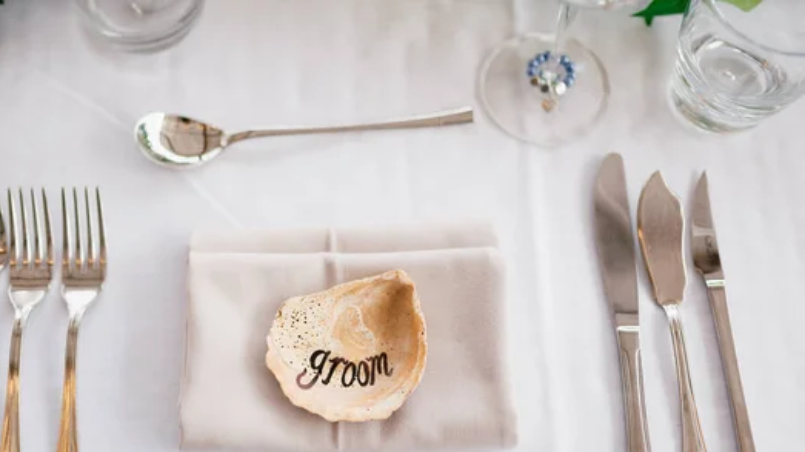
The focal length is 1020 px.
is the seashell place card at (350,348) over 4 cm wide yes
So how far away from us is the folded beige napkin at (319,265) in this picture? 54.7 cm
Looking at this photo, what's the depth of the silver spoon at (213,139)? 59.8 cm
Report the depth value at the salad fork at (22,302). 56.1 cm
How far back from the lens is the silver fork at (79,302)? 56.3 cm
